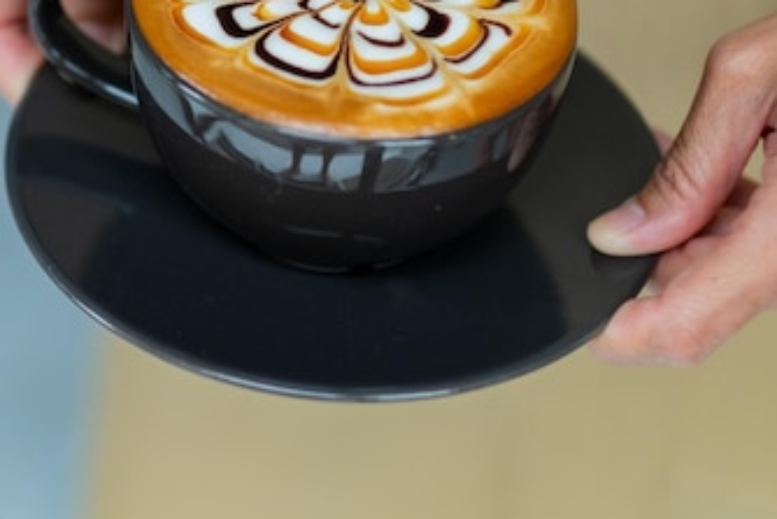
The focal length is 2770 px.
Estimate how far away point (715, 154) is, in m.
0.649
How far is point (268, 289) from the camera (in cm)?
66.5
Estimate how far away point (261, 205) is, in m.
0.649
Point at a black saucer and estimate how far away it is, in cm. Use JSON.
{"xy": [308, 313], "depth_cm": 65.9}
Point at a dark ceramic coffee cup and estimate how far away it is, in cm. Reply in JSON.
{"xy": [329, 57], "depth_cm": 64.5}
